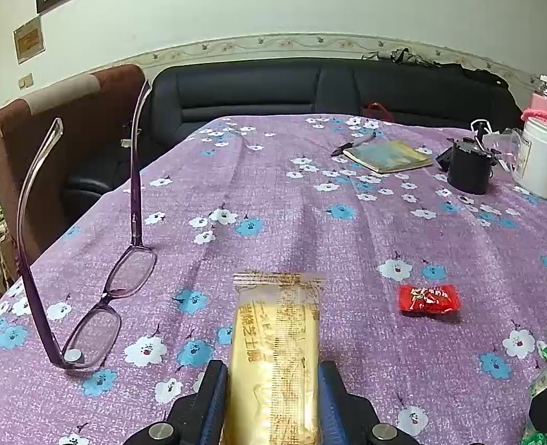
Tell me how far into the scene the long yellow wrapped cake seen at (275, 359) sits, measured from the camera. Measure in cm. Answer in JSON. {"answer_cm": 11.4}
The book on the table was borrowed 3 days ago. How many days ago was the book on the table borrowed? The book was borrowed 3 days ago.
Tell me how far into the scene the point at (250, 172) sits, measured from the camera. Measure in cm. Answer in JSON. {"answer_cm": 39.9}
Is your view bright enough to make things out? Yes, the scene is lit well enough to make out the objects on the table clearly.
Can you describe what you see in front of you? I see a table with a patterned cloth holding a pair of glasses, a long wrapped snack between my gripper's fingers, a small wrapped sweet, a book and a dark cup, with a sofa behind.
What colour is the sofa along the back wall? Black
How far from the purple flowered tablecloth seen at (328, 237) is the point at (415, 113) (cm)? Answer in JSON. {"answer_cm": 130.5}
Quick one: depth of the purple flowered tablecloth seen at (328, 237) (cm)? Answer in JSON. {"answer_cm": 27.0}
